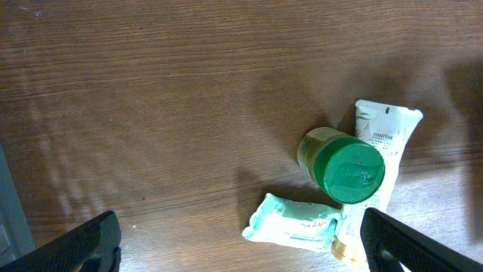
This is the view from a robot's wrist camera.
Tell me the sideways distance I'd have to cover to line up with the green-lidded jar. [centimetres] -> right: 9.8 centimeters
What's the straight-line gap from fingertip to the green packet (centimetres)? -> 22.5 centimeters
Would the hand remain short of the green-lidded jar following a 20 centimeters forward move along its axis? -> no
